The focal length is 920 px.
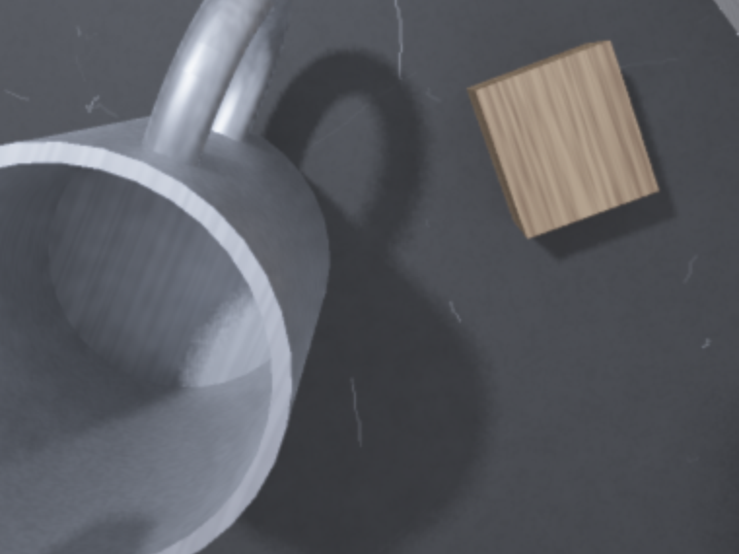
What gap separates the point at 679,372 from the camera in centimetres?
23.8

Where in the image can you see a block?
[563,138]

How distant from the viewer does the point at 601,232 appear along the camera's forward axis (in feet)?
0.755

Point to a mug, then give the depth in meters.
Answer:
(90, 323), 0.234 meters

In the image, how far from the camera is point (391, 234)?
0.232m

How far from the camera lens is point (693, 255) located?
23.1 centimetres

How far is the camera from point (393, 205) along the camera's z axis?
0.230 metres

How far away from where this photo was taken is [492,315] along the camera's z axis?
9.28 inches

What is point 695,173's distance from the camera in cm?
22.6

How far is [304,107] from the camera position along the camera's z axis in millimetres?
225
